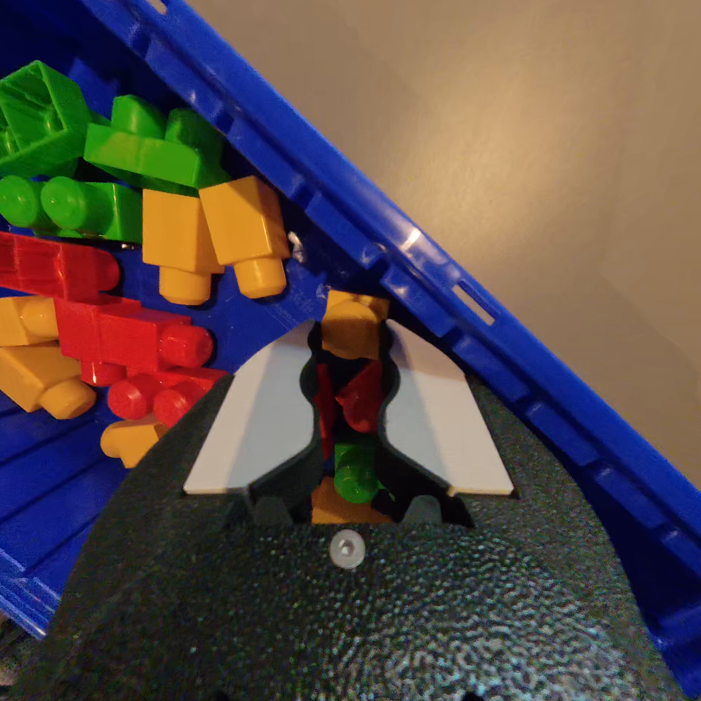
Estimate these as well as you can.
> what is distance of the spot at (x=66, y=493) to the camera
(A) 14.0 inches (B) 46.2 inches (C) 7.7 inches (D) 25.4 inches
(C)
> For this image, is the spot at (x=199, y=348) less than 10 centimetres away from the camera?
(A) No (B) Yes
(A)
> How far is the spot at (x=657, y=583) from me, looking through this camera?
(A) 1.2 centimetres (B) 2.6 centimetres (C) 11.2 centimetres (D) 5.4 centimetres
(C)
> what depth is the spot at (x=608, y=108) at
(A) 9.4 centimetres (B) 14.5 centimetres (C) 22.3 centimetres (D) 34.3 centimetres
(B)
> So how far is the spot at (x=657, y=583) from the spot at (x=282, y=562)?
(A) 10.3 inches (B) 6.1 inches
(B)
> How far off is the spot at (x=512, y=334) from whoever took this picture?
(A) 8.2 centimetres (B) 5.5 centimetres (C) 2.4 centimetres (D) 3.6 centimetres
(A)
